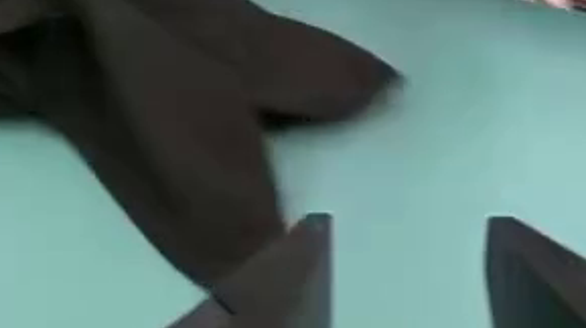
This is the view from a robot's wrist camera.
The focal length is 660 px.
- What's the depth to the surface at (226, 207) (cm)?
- Roughly 37.1 centimetres.
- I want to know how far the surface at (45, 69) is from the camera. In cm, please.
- Roughly 43.2 centimetres.
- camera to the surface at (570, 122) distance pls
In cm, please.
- Roughly 46.9 centimetres.
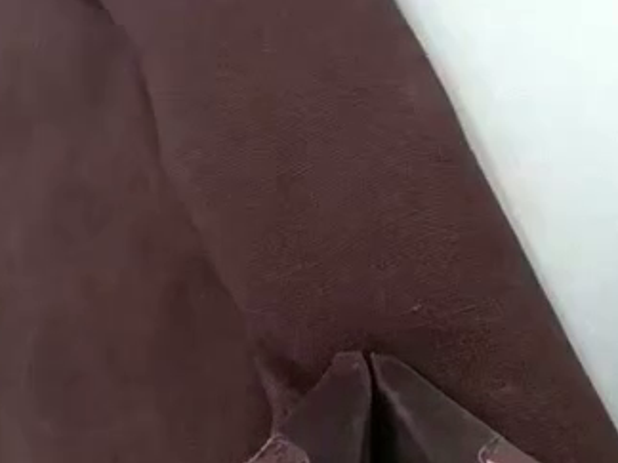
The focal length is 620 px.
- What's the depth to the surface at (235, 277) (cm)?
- Roughly 12.9 centimetres.
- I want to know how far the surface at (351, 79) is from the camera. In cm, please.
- Roughly 12.9 centimetres.
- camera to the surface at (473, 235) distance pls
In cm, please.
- Roughly 11.8 centimetres.
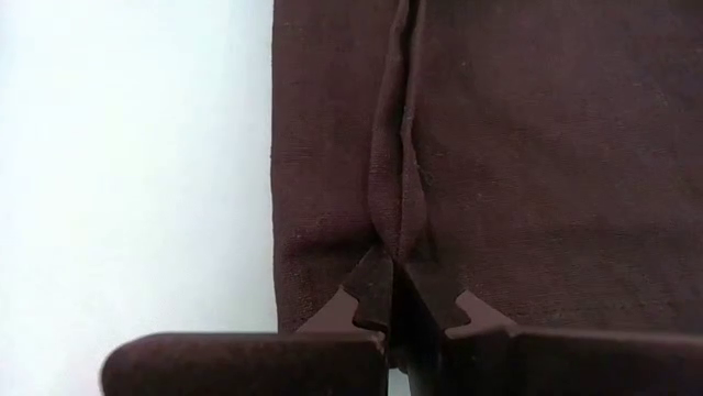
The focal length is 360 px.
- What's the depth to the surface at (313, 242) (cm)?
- Roughly 12.3 centimetres.
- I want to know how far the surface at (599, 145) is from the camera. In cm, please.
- Roughly 13.9 centimetres.
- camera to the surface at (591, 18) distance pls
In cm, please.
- Roughly 14.9 centimetres.
